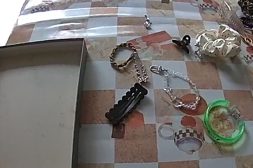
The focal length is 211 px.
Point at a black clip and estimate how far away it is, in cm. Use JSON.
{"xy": [126, 104], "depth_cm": 34.9}
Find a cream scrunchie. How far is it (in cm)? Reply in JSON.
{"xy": [218, 44], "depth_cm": 37.3}
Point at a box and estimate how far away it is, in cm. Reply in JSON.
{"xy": [30, 119], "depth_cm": 33.3}
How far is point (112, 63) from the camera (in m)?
0.382
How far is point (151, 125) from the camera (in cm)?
34.0
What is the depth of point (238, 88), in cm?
37.5
